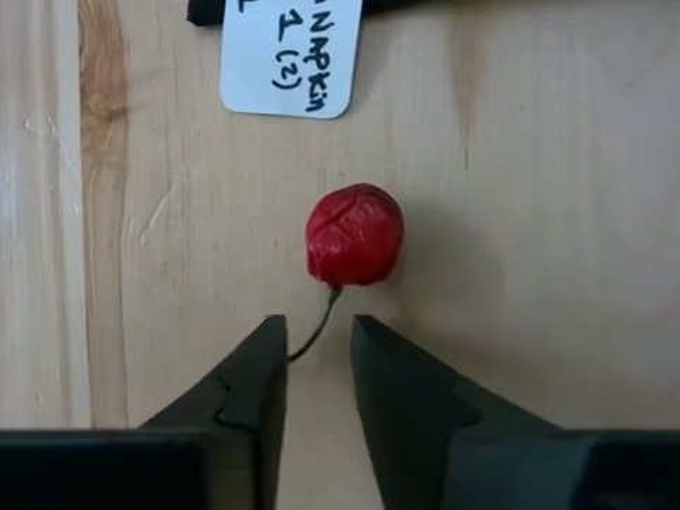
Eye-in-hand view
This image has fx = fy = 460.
Operator: What's the camera depth reading for the red fruit (inches)? Tell me briefly.
Robot: I'd estimate 3.9 in.
Operator: Planning a pinch grasp on the red fruit: how wide is it (inches)? Tell me briefly.
Robot: My estimate is 0.8 in.
